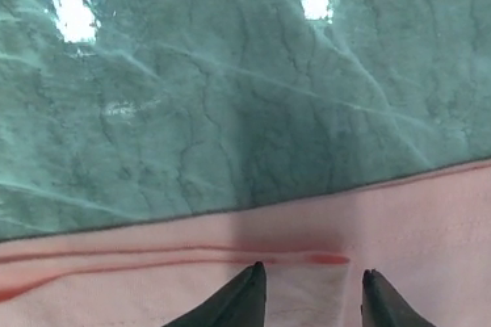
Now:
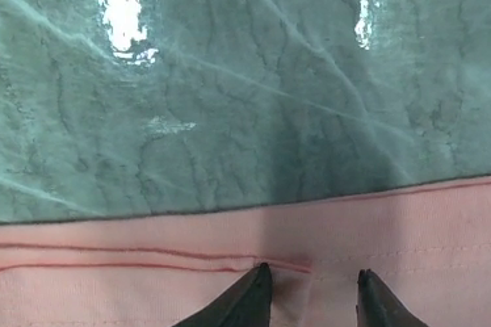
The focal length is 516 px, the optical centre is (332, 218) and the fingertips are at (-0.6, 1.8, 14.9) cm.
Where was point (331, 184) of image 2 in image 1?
[358, 174]
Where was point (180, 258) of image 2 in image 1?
[223, 252]
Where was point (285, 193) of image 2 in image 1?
[317, 186]
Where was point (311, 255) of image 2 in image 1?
[342, 242]
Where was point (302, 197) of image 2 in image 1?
[332, 189]
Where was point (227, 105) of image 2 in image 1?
[262, 108]
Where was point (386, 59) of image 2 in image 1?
[406, 57]
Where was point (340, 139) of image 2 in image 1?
[366, 133]
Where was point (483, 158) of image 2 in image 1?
out of view
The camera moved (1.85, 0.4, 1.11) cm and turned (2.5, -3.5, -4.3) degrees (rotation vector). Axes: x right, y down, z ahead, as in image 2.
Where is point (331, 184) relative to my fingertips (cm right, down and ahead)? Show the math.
In image 1: (358, 174)
Lens distortion: small
With the camera's turn undone = (358, 174) rotated by (-2.5, 3.5, 4.3) degrees = (392, 200)
Shift in x = 392 - 331 = 61 px
Pixels from centre = 392 - 332 = 60 px
Depth = (focal length * move right - pixels from centre * move ahead) / shift = (516 * 1.85 - 60 * 1.11) / 61 = (954.6 - 66.6) / 61 = 888 / 61 = 14.6 cm
Right of the camera = (x - centre x) * depth / focal length = (331 - 332) * 14.6 / 516 = 0.0 cm
Down from the camera = (y - centre y) * depth / focal length = (184 - 218) * 14.6 / 516 = -1.0 cm
Offset = (right, down, depth) - fingertips = (0.0, -1.0, 14.6) - (-0.6, 1.8, 14.9) = (0.6, -2.8, -0.3) cm
Is that point where the fingertips would close? no
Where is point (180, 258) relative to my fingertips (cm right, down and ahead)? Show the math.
In image 1: (223, 252)
Lens distortion: small
With the camera's turn undone = (223, 252) rotated by (-2.5, 3.5, 4.3) degrees = (252, 267)
Shift in x = 252 - 180 = 72 px
Pixels from centre = 252 - 332 = -80 px
Depth = (focal length * move right - pixels from centre * move ahead) / shift = (516 * 1.85 - (-80) * 1.11) / 72 = (954.6 - (-88.8)) / 72 = 1043.4 / 72 = 14.5 cm
Right of the camera = (x - centre x) * depth / focal length = (180 - 332) * 14.5 / 516 = -4.3 cm
Down from the camera = (y - centre y) * depth / focal length = (258 - 218) * 14.5 / 516 = 1.1 cm
Offset = (right, down, depth) - fingertips = (-4.3, 1.1, 14.5) - (-0.6, 1.8, 14.9) = (-3.7, -0.7, -0.4) cm
Is that point where the fingertips would close? maybe
